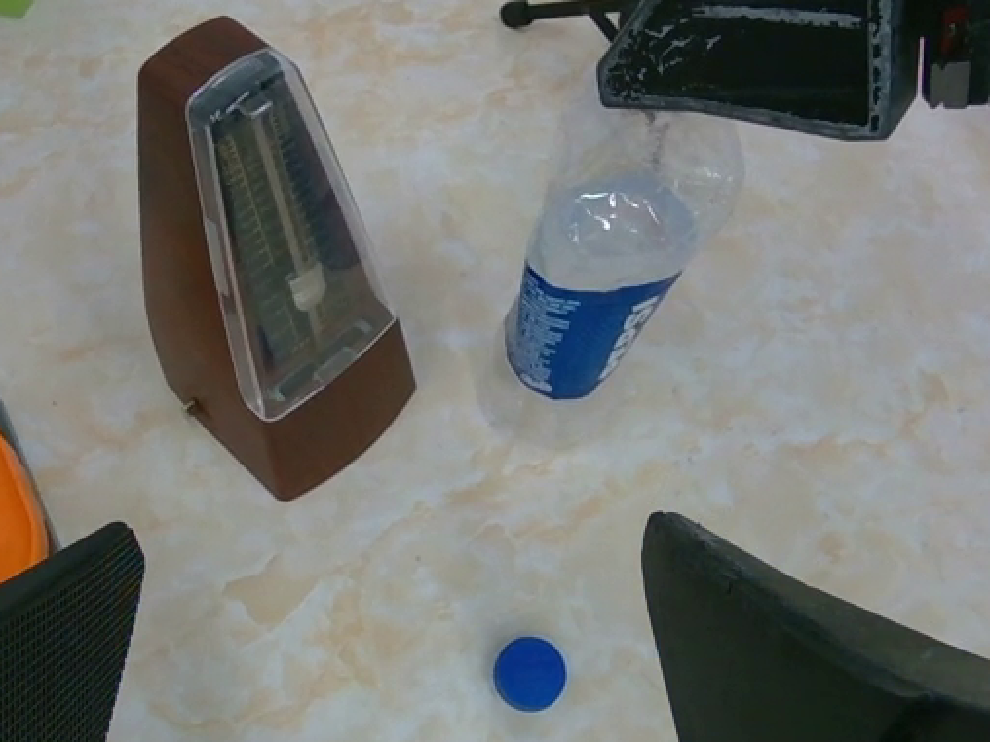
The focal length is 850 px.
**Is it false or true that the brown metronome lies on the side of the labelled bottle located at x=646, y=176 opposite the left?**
False.

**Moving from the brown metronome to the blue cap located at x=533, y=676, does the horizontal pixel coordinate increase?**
Yes.

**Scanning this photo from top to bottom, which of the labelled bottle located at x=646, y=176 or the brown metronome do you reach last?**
The brown metronome.

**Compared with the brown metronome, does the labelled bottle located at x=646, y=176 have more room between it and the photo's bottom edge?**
Yes.

